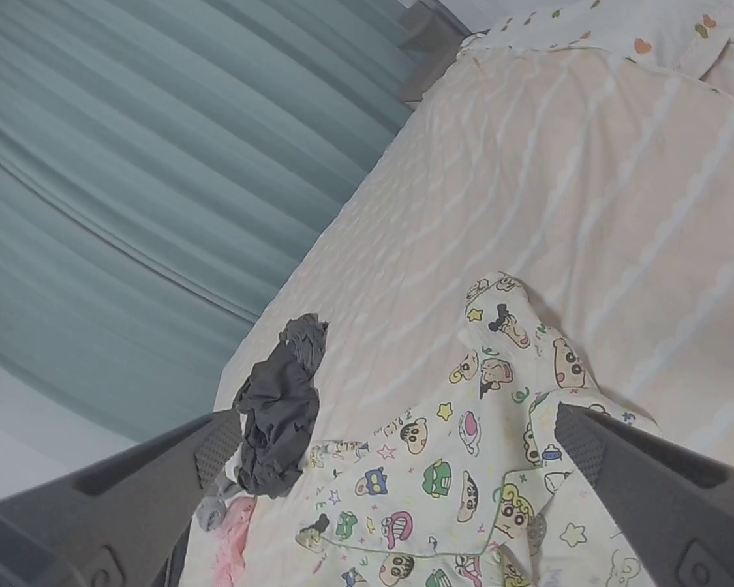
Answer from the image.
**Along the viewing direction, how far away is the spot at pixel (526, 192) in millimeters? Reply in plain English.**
Somewhere near 416mm.

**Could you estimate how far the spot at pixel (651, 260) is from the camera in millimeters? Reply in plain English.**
Around 261mm.

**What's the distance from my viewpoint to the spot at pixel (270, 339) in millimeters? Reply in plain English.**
1248mm.

